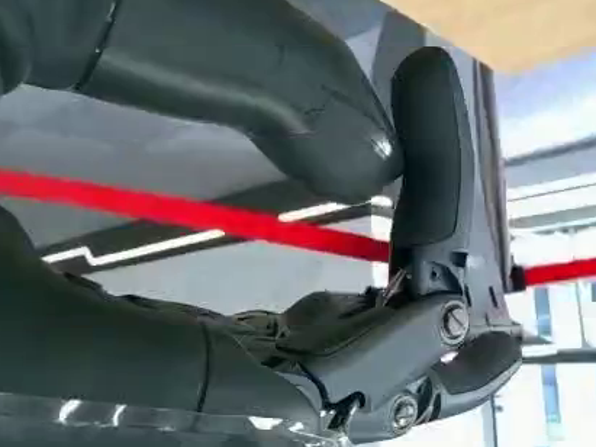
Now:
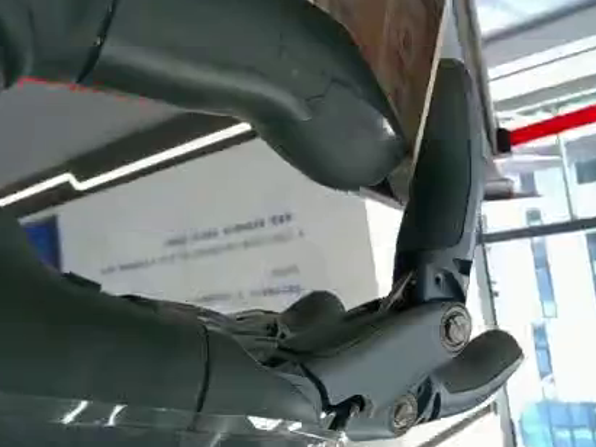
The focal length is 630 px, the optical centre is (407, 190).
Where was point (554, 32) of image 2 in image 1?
[576, 158]
